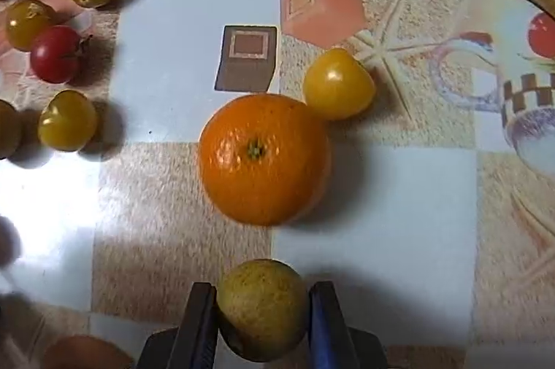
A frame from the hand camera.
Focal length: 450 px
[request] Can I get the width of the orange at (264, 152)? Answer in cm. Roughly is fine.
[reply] Best guess: 4 centimetres.
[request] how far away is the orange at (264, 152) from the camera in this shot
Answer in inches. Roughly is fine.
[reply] 5 inches, roughly.
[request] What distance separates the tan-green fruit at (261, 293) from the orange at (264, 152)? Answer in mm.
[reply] Somewhere around 36 millimetres.
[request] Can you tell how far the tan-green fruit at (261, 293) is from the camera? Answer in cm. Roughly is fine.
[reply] Roughly 10 centimetres from the viewpoint.
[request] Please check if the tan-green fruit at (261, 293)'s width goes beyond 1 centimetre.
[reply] yes
